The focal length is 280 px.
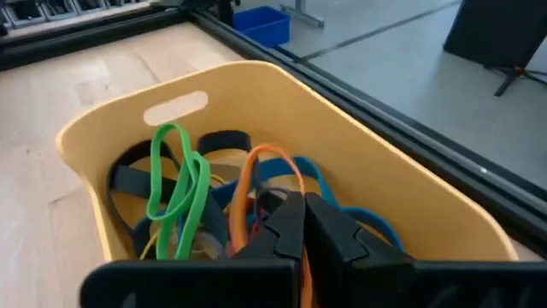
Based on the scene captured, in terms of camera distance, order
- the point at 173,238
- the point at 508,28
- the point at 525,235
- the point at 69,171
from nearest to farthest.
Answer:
the point at 173,238 < the point at 525,235 < the point at 69,171 < the point at 508,28

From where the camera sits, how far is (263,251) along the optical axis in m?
0.062

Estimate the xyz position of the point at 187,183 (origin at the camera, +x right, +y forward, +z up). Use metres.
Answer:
(-0.049, 0.154, -0.015)

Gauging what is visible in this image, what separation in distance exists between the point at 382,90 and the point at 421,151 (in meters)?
1.781

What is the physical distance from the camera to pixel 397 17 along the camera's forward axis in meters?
2.724

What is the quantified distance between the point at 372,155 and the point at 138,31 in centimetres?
47.3

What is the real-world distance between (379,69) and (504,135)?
0.890 meters

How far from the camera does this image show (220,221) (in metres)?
0.145

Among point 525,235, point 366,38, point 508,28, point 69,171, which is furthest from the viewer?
point 366,38

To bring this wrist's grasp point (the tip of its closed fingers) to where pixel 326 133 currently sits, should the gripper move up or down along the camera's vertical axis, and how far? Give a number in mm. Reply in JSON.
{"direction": "up", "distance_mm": 33}

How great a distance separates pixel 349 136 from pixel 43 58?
0.482 metres

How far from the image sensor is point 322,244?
0.077 meters

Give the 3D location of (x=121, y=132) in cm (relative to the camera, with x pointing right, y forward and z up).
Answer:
(-10.1, 18.2, 1.6)

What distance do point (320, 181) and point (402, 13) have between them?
3.261 m

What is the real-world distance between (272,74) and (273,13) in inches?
99.39

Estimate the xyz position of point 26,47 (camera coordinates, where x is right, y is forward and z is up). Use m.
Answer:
(-0.366, 0.404, 0.159)

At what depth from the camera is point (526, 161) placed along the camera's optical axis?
1.335m

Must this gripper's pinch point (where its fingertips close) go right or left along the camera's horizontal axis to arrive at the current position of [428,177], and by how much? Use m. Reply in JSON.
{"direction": "right", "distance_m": 0.056}

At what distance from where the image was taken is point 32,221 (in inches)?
8.17

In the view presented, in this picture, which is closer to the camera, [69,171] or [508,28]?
[69,171]

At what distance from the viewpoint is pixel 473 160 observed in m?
1.359

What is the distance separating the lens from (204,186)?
147 mm

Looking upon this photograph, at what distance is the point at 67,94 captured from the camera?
33.9cm

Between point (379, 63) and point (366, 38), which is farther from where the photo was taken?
point (366, 38)

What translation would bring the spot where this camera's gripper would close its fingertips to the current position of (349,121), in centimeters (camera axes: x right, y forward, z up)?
(3.0, 4.1, 3.7)

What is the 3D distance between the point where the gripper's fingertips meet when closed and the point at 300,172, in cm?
9.3

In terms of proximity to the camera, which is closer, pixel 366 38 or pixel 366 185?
pixel 366 185
